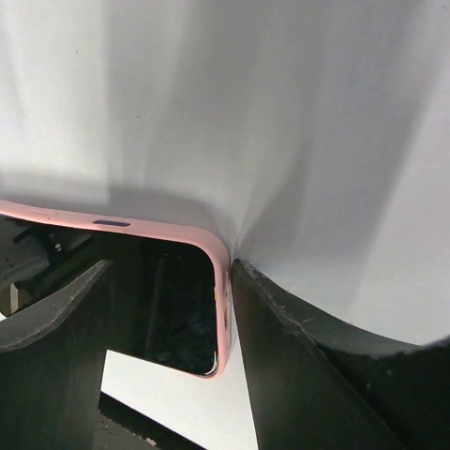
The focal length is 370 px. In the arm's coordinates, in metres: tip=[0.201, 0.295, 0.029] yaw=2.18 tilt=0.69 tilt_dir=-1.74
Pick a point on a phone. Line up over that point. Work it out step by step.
Phone: pixel (170, 319)
Going straight down, the gripper lands at: (176, 265)
Error right in the image ~ -0.003 m
Error up in the image ~ -0.029 m
Image right, in the arm's axes = (cos(yaw), sin(yaw)) = (cos(2.18), sin(2.18)) = (-0.572, 0.820)
Image up, in the arm's axes = (-sin(yaw), cos(yaw)) = (-0.820, -0.572)
Move = error right * image right + error up * image up = -0.003 * (-0.572, 0.820) + (-0.029) * (-0.820, -0.572) = (0.025, 0.014) m
Goal = tip + move = (0.201, 0.295) + (0.025, 0.014) = (0.226, 0.309) m
Distance to move = sqrt(0.025**2 + 0.014**2) = 0.029 m
Already lined up (within 0.02 m)? 0.029 >= 0.02, so no
